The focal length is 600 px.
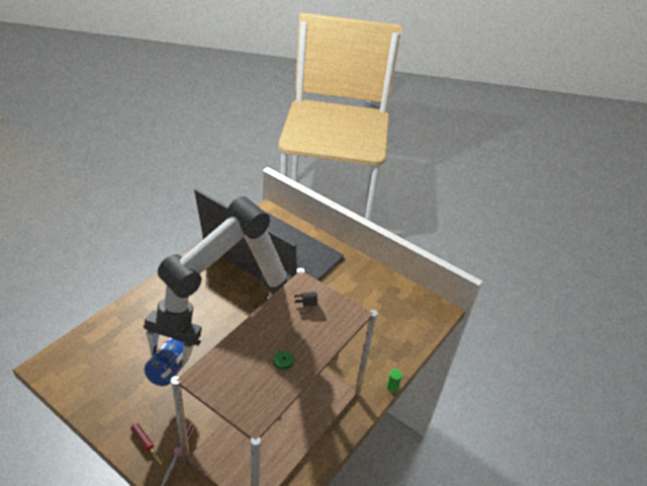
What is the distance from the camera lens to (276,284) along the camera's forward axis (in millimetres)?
1361

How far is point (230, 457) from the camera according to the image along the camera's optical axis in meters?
1.237

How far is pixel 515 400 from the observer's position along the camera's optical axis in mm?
2161

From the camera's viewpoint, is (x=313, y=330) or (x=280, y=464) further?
(x=280, y=464)

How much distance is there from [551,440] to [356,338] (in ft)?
3.190

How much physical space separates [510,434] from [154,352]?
52.59 inches

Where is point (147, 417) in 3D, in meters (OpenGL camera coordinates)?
(-0.383, -0.378, -1.299)

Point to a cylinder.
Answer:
(394, 381)

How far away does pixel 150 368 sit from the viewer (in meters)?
1.213

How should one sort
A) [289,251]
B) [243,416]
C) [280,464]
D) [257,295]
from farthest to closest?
[257,295] > [289,251] > [280,464] > [243,416]

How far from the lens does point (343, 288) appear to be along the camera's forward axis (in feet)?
5.386

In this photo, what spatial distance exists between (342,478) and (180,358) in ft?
2.892

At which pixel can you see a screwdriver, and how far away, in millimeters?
(144, 439), 1238 millimeters

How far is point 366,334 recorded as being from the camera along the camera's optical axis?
4.073 feet

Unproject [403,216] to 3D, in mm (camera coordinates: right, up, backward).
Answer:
(385, 128, -2899)

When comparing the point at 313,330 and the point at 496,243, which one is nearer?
the point at 313,330

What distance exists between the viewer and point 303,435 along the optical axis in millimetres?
1288

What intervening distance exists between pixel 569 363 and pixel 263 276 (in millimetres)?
1461

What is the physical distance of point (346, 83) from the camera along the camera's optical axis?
2.638 m

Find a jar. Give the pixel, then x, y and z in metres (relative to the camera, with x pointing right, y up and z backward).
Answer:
[165, 363], at (-0.319, -0.243, -1.207)
